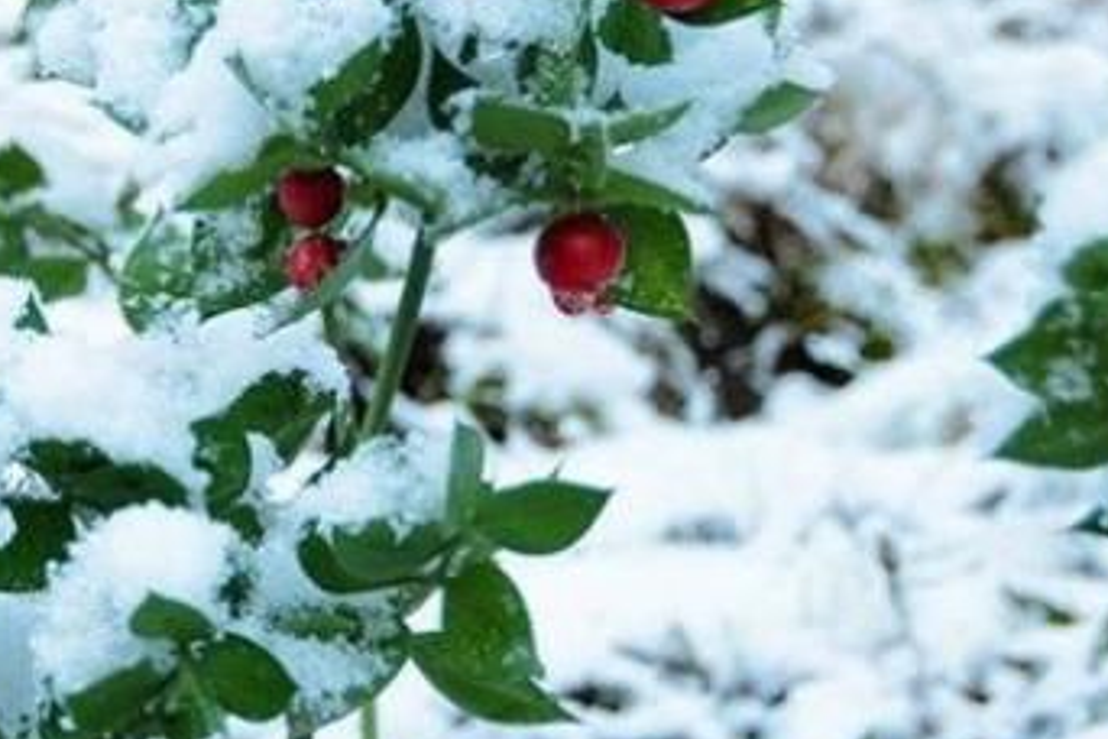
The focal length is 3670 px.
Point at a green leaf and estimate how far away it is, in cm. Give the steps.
Location: (487, 649)
Endpoints: (458, 575), (513, 724)
Size in the image = sqrt((513 - 458)**2 + (724 - 575)**2) = 159 px
Physical size ~ 2.4 cm
Distance from the camera = focal length * physical size / size in the image = 3670 * 2.4 / 159 = 55.4 cm
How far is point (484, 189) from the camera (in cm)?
55.7
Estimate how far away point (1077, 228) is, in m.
0.511
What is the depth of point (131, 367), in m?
0.577
